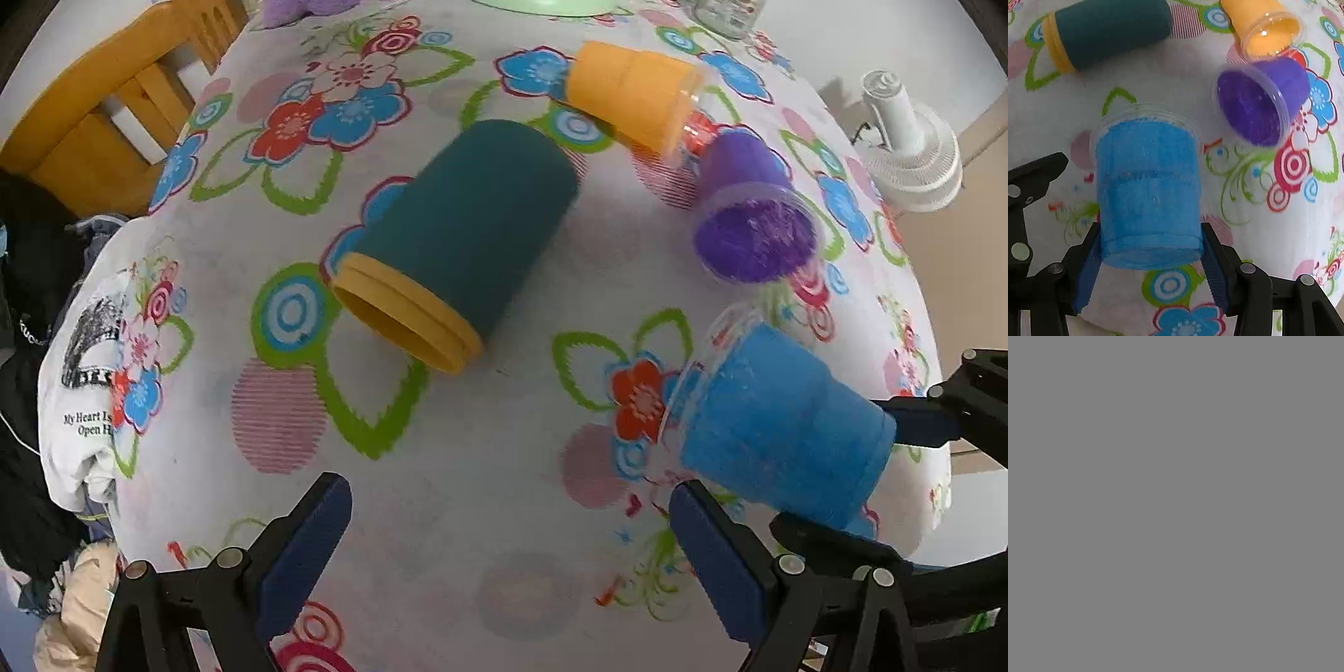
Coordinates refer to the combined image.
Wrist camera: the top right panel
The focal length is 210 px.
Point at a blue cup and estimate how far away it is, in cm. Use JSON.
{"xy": [1149, 193], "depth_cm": 9.6}
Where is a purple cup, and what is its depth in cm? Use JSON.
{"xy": [1259, 101], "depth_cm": 14.5}
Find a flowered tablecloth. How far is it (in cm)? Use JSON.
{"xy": [1255, 213], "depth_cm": 18.2}
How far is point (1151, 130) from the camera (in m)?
0.109
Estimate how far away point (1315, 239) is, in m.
0.181
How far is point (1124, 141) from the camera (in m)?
0.108
